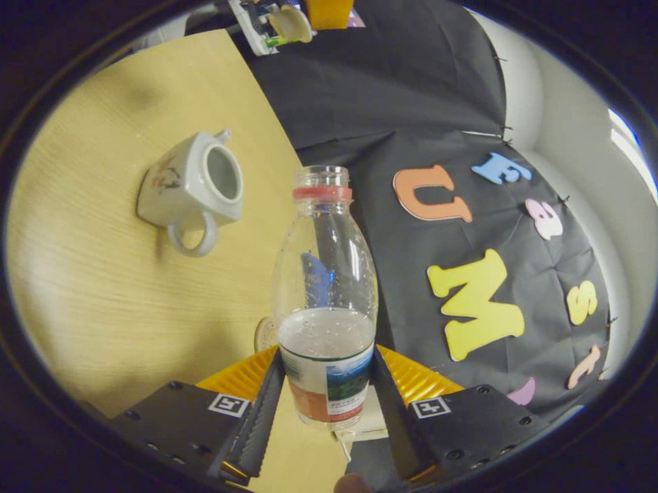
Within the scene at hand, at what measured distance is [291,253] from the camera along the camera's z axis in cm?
10.3

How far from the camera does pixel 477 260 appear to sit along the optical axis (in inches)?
25.46

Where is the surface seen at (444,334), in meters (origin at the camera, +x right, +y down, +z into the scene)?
(0.346, 0.297, 0.542)

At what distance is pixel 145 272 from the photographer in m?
0.13

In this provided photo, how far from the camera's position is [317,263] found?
0.10 meters

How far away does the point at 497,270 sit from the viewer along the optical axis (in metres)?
0.61

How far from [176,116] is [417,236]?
2.515 feet

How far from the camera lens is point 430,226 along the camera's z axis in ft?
2.44

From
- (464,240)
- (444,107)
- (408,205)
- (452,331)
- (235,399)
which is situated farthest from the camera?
(444,107)

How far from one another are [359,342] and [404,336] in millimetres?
564

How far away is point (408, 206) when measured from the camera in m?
0.80

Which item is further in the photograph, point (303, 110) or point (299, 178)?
point (303, 110)

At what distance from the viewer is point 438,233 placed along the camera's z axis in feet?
2.38

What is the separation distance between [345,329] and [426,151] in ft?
3.92

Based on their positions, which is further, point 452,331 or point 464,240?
point 464,240

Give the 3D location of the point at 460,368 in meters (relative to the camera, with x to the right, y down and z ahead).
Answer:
(0.394, 0.412, 0.470)

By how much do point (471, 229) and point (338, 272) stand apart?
0.83 m

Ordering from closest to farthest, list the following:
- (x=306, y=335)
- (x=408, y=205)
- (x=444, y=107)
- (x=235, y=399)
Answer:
(x=235, y=399) → (x=306, y=335) → (x=408, y=205) → (x=444, y=107)

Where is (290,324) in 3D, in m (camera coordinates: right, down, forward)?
(-0.019, 0.043, 0.100)

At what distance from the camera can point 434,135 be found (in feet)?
3.47

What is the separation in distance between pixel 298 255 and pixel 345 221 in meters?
0.03

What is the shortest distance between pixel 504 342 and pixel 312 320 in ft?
2.48

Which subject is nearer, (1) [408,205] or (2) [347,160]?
(1) [408,205]
